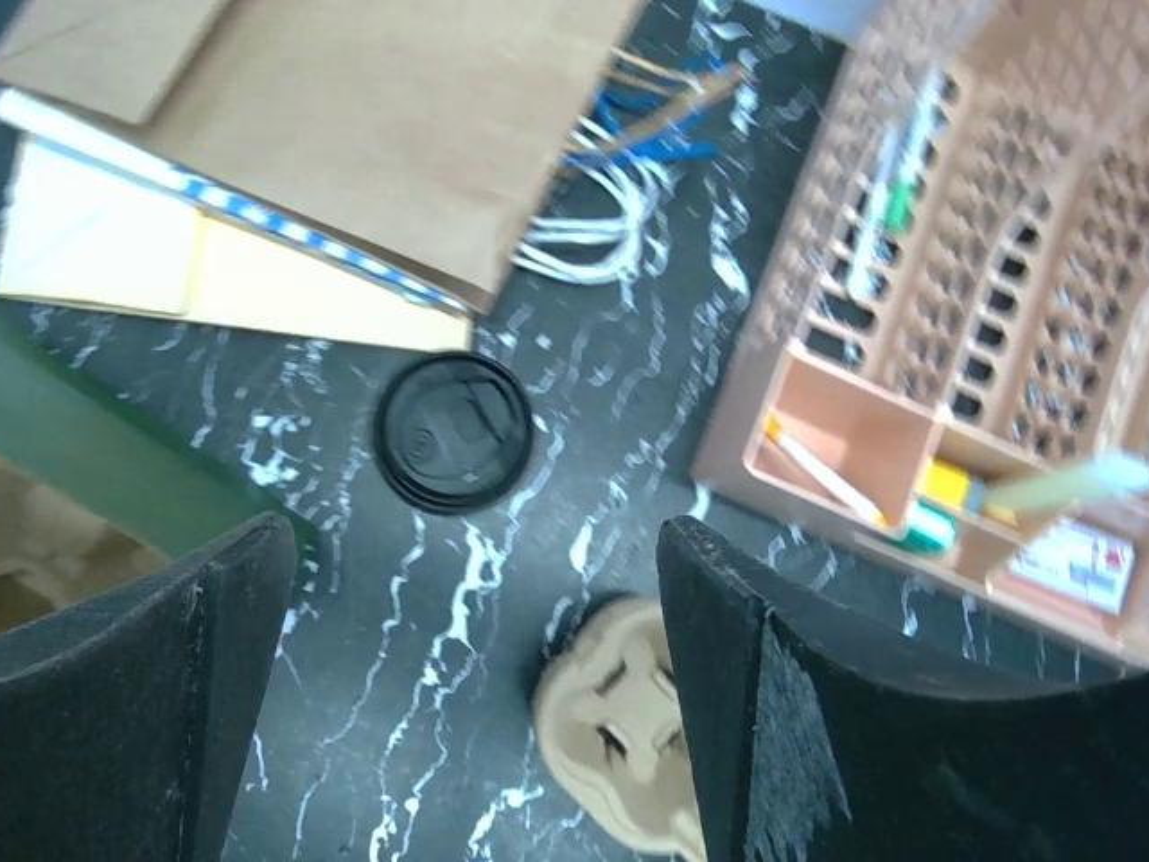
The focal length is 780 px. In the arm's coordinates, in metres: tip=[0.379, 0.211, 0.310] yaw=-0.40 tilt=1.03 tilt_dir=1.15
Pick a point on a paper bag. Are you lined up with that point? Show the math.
Paper bag: pixel (368, 112)
Going straight down, the gripper lands at: (467, 550)
Gap right in the image ≈ -0.054 m
Gap up in the image ≈ 0.233 m
Image right, in the arm's axes = (cos(yaw), sin(yaw)) = (cos(-0.40), sin(-0.40)) = (0.921, -0.389)
Image up, in the arm's axes = (-sin(yaw), cos(yaw)) = (0.389, 0.921)
Move = gap right × image right + gap up × image up = -0.054 × (0.921, -0.389) + 0.233 × (0.389, 0.921) = (0.041, 0.236) m
New position = tip + move = (0.379, 0.211) + (0.041, 0.236) = (0.420, 0.447) m
Length of the move = √(0.041² + 0.236²) = 0.240 m
Lined up (within 0.02 m)? 0.240 ≥ 0.02, so no
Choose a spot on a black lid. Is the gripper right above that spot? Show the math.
Black lid: pixel (455, 408)
Going straight down, the gripper lands at: (467, 550)
Gap right in the image ≈ -0.006 m
Gap up in the image ≈ 0.073 m
Image right, in the arm's axes = (cos(yaw), sin(yaw)) = (cos(-0.40), sin(-0.40)) = (0.921, -0.389)
Image up, in the arm's axes = (-sin(yaw), cos(yaw)) = (0.389, 0.921)
Move = gap right × image right + gap up × image up = -0.006 × (0.921, -0.389) + 0.073 × (0.389, 0.921) = (0.023, 0.070) m
New position = tip + move = (0.379, 0.211) + (0.023, 0.070) = (0.402, 0.281) m
Length of the move = √(0.023² + 0.070²) = 0.074 m
Lined up (within 0.02 m)? 0.074 ≥ 0.02, so no
